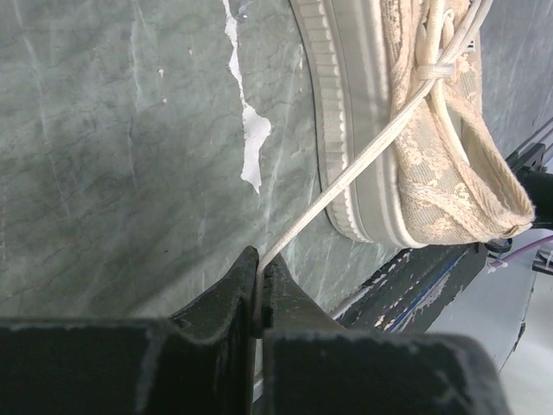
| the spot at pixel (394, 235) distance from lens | 18.6 cm |
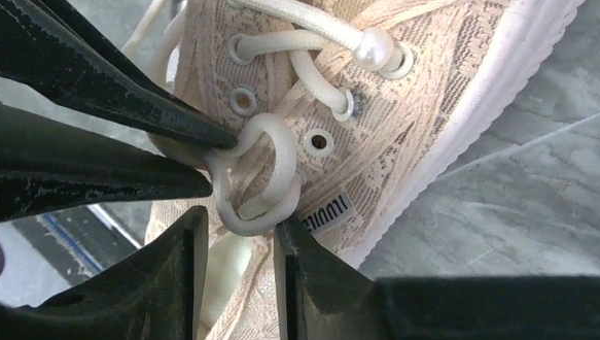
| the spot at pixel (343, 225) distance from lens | 13.2 cm |
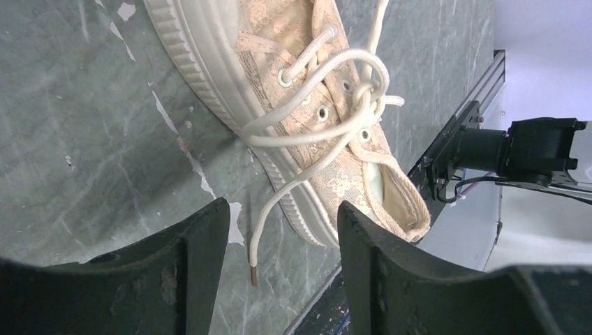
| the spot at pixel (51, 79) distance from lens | 12.4 cm |
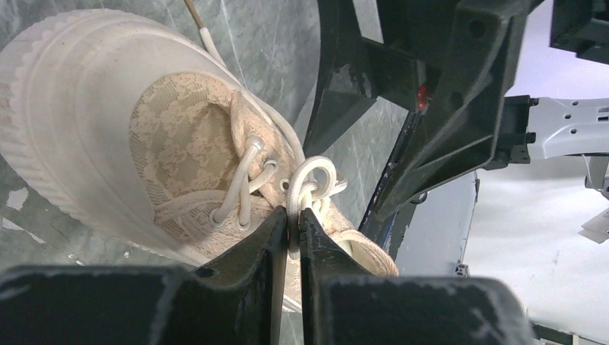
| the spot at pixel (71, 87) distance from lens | 10.2 cm |
